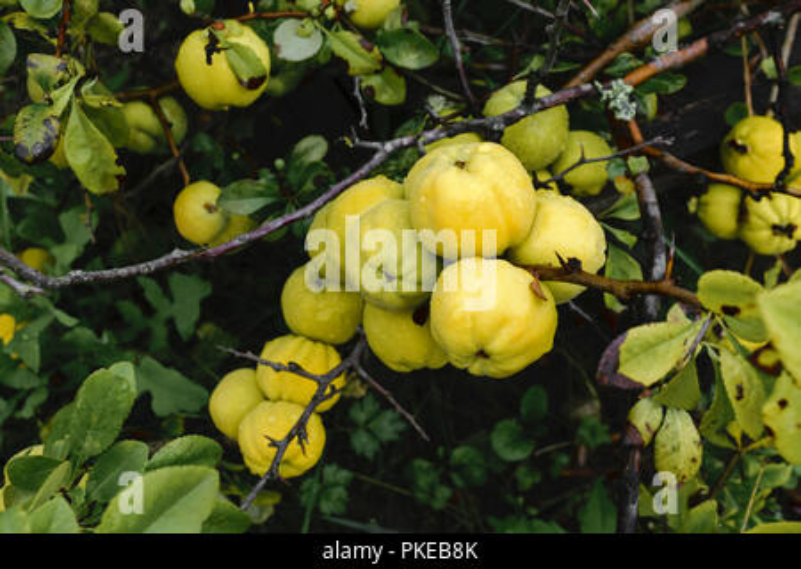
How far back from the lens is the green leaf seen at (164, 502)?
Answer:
approx. 30.6 centimeters
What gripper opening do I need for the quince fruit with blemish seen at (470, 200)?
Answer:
approx. 5.1 centimeters
